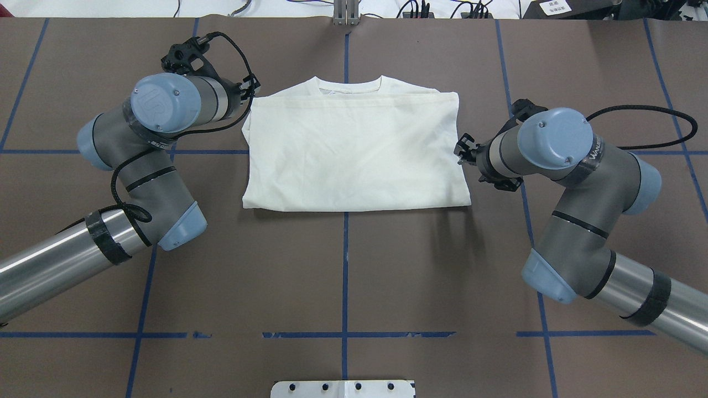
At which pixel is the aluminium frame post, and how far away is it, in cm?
(345, 12), 99.3 cm
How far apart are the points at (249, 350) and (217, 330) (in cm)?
7.6
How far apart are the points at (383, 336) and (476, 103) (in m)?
0.594
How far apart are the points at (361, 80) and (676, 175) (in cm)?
76.8
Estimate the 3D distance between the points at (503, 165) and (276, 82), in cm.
62.3
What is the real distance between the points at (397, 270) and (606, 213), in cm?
40.1
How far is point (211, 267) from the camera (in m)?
0.800
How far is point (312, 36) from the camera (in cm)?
102.4
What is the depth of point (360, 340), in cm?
75.7
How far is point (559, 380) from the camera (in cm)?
73.5
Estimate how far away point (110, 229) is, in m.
0.532
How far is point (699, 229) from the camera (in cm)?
84.9
